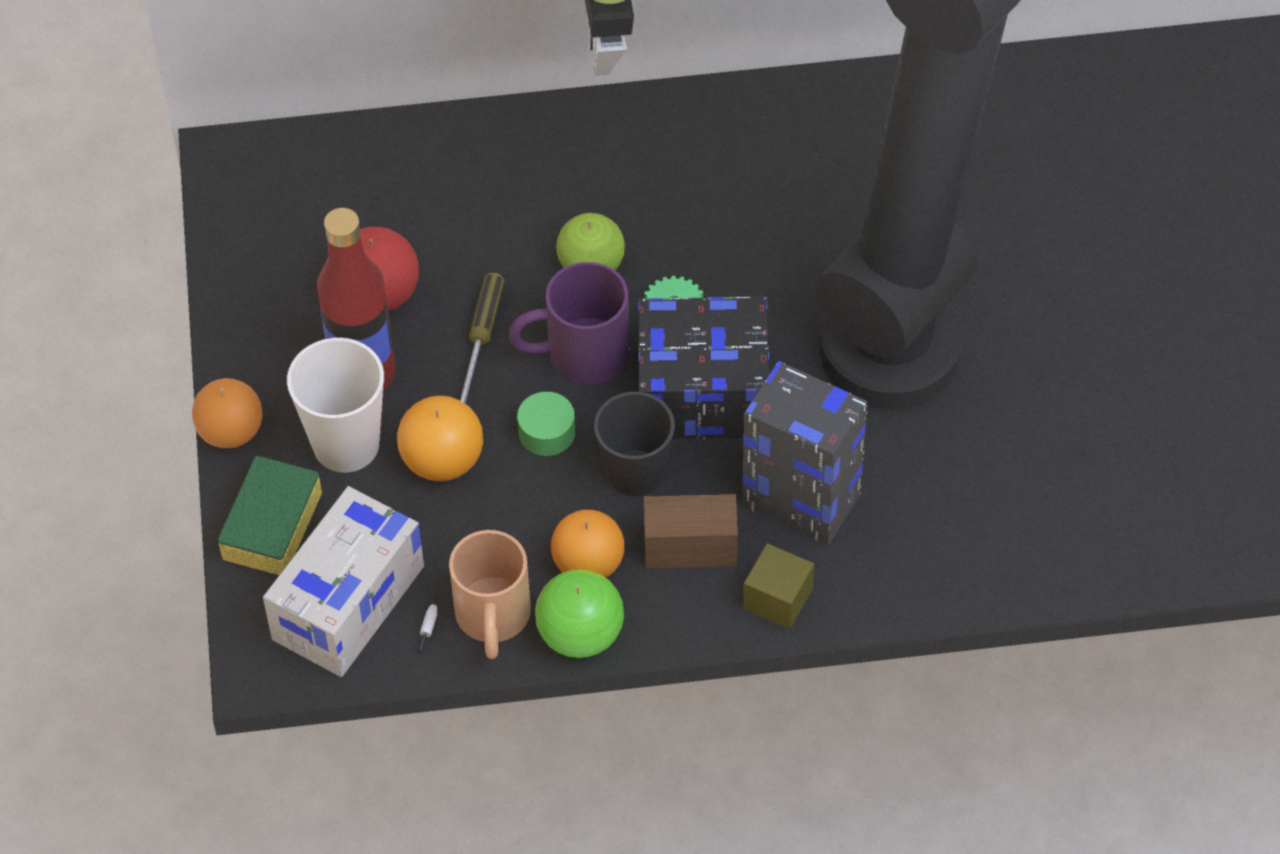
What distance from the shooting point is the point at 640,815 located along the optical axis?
3.851 m

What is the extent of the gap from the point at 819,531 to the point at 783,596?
9.3cm

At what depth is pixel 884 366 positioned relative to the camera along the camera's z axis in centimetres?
312.7

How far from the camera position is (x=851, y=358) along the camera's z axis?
10.278 ft

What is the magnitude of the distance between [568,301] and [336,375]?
231 millimetres

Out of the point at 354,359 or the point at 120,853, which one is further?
the point at 120,853

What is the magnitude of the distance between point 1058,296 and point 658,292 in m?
0.376

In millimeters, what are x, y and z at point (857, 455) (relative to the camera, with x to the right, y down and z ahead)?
(192, 25, 3018)

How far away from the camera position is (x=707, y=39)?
3.374 meters

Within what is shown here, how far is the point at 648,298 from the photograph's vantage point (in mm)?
3118

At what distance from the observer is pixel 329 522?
2996 mm

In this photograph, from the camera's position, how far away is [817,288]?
3.071 m

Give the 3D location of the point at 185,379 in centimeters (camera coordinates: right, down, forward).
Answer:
(-55.7, -5.8, 418.5)

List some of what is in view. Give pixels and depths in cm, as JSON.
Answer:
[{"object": "cylinder", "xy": [546, 423], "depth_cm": 310.6}, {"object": "mug", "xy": [582, 323], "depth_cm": 319.6}]

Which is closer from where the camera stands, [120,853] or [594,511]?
[594,511]

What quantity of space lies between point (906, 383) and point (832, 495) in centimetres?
17.3

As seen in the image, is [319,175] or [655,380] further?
[319,175]

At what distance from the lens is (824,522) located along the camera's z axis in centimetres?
303.3
